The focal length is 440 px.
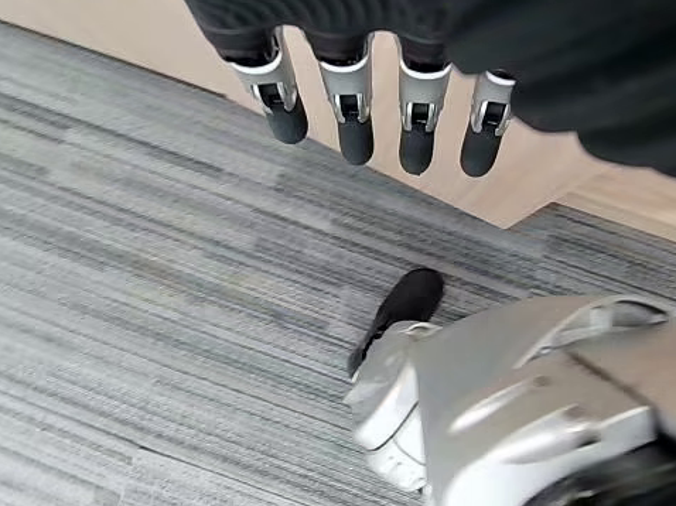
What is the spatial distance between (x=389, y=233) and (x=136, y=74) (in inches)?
18.21

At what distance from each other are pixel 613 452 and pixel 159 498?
28.97 inches

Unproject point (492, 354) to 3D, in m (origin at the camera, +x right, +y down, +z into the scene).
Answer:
(0.066, 0.043, 0.180)

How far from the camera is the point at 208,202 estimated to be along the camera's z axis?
0.695 meters

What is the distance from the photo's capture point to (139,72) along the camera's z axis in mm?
732

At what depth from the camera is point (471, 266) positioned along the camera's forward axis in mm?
626

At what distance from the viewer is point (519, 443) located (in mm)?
98

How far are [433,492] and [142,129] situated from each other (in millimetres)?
729

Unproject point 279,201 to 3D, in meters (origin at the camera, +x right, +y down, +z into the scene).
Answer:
(-0.086, -0.076, 0.679)

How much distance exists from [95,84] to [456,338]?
730mm

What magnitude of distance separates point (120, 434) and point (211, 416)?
5.51 inches

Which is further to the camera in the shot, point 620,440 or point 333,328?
point 333,328

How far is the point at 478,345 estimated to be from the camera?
0.681ft

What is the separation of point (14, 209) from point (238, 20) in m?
0.810

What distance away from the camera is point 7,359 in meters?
0.722

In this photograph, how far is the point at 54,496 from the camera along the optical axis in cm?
69.0

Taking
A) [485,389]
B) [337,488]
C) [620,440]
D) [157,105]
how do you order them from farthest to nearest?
[157,105], [337,488], [485,389], [620,440]

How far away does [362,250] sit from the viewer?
0.652 metres

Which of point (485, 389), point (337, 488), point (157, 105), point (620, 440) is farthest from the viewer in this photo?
point (157, 105)

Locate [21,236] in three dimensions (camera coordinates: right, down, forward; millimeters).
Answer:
(-480, -23, 735)

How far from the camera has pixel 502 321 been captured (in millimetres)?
209

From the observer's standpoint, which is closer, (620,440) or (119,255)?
(620,440)

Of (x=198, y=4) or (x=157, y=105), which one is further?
(x=157, y=105)
